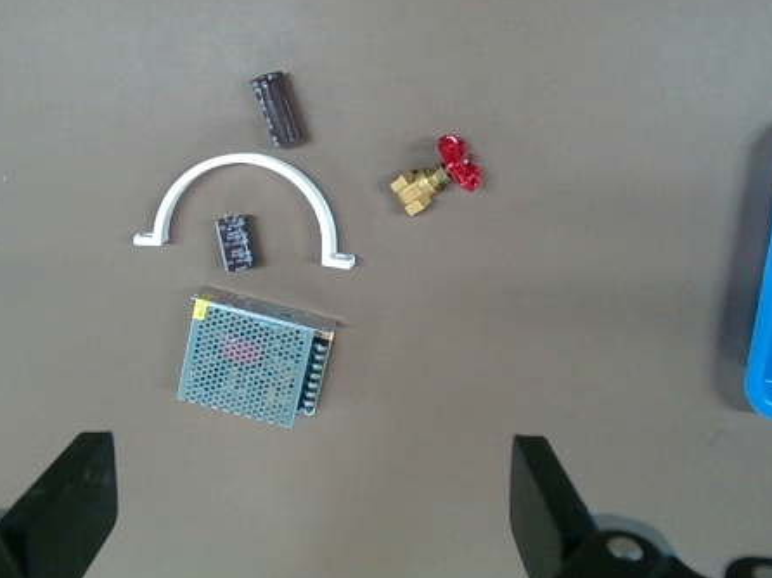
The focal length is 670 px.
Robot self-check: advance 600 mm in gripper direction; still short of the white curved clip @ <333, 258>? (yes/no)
no
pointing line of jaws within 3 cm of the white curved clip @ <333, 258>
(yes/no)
yes
